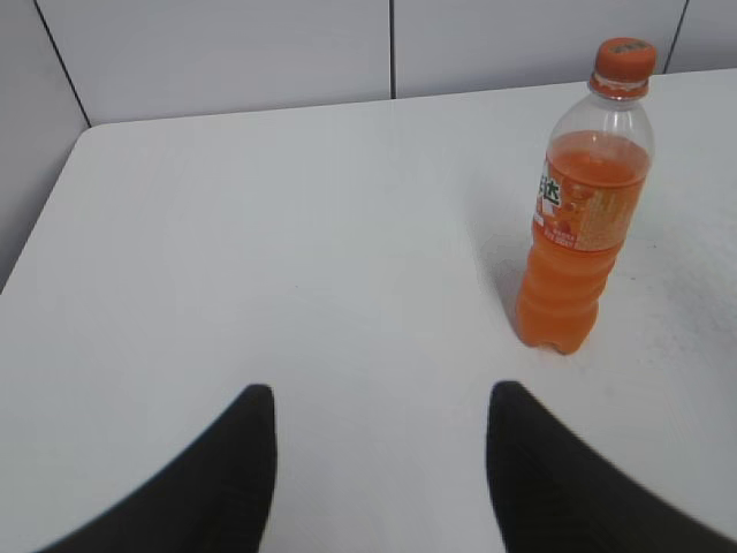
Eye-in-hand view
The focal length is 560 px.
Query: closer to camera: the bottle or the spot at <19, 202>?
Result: The bottle, I think.
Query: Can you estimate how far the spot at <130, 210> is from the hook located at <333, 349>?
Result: I'd need a view that shows the hook, and this one doesn't.
